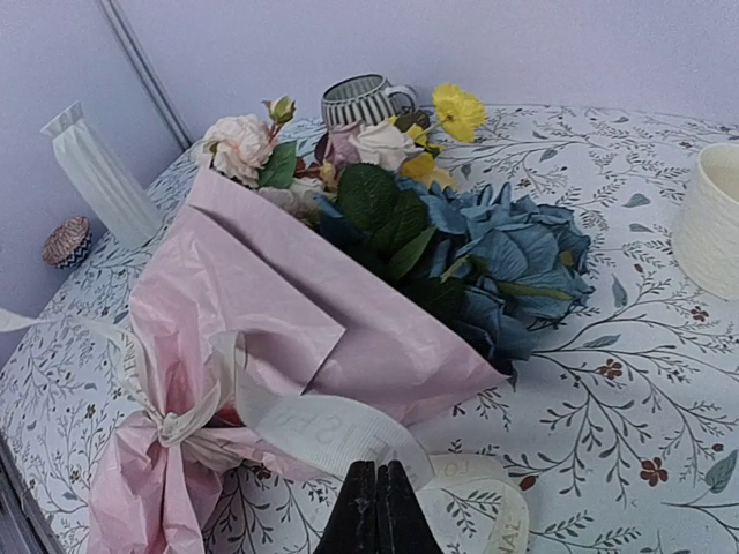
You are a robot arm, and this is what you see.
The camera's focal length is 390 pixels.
1. Camera-to-spot at (x=579, y=214) range in centimetres?
32.4 centimeters.
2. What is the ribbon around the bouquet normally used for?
It is used to tie the wrapping together and decorate the bouquet.
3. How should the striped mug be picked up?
Gently, by its handle.
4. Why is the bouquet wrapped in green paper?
It isn't; the wrapping is pink.
